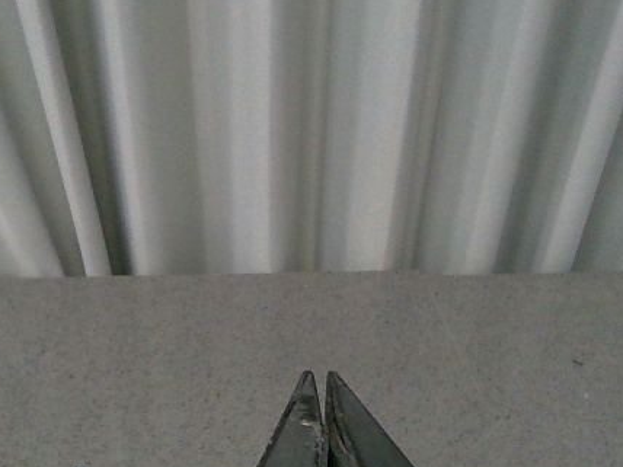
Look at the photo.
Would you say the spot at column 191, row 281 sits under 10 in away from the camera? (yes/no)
no
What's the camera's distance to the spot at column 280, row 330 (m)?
0.56 m
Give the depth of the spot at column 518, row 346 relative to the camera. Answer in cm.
56 cm
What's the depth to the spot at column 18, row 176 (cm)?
56 cm
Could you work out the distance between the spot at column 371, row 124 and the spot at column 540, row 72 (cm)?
17 cm
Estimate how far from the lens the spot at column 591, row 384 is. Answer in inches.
20 in
